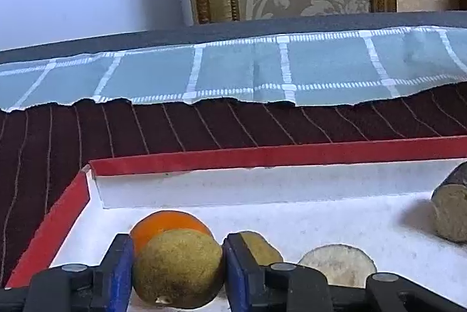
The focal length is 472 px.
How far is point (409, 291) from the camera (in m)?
0.087
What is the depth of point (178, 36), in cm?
56.6
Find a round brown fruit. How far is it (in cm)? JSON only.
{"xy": [178, 268], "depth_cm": 13.3}
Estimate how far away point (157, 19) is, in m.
0.884
